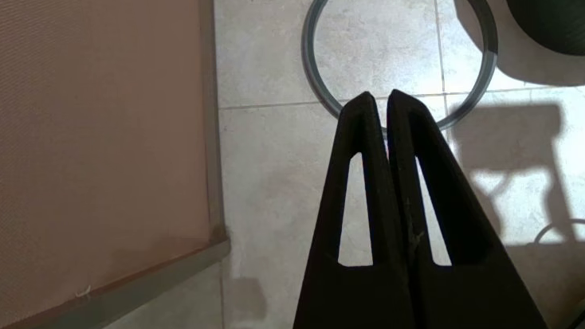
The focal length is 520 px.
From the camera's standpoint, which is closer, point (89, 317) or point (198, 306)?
point (89, 317)

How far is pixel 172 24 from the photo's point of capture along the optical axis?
1.741ft

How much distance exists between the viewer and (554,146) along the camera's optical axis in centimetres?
66.0

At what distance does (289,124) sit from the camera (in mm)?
685

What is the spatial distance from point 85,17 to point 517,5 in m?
0.533

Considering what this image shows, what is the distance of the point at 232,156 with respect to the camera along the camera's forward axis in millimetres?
685

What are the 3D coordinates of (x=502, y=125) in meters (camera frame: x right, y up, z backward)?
(0.277, 0.052, -0.666)

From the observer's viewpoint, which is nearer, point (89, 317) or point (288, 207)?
point (89, 317)

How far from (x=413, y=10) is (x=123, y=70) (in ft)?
1.390

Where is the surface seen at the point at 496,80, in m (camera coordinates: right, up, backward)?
(0.271, 0.112, -0.670)

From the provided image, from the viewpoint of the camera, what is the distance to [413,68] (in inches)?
26.74

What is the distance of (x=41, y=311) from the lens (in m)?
0.314

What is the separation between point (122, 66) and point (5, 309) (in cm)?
20.0

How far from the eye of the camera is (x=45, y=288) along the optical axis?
31.5 centimetres

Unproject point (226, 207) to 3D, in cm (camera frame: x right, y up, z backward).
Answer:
(-8.3, -5.4, -68.2)

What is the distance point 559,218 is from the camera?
65.5 cm

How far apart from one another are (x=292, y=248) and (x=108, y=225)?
324 millimetres

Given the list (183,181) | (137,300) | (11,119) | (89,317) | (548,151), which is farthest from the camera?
(548,151)

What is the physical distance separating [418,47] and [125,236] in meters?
0.451

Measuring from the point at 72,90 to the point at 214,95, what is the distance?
1.103ft

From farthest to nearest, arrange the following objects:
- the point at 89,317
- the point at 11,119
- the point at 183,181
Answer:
1. the point at 183,181
2. the point at 89,317
3. the point at 11,119

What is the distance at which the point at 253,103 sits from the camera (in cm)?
68.9
